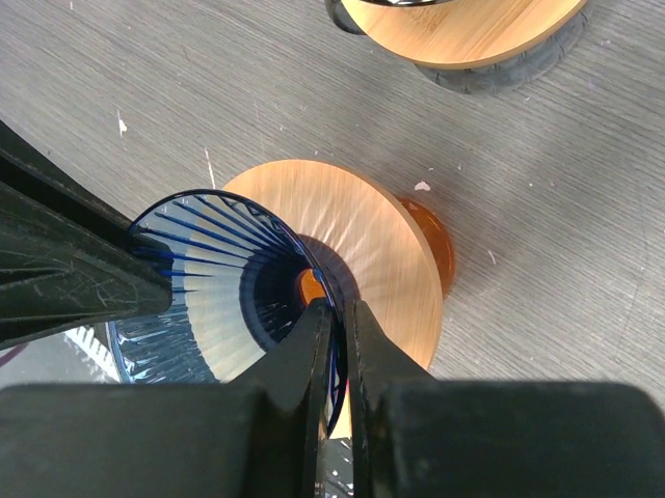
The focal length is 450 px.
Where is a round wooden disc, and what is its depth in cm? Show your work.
Position in the image: (331, 204)
Edge pixels: (274, 162), (441, 312)
Size in the image = sqrt((441 - 274)^2 + (312 - 162)^2) = 224 px
True size: about 8.8 cm
Distance from the camera = focal length * true size / size in the image = 450 * 8.8 / 224 = 17.7 cm
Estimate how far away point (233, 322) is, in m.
0.187
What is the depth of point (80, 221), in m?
0.145
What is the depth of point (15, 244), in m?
0.122
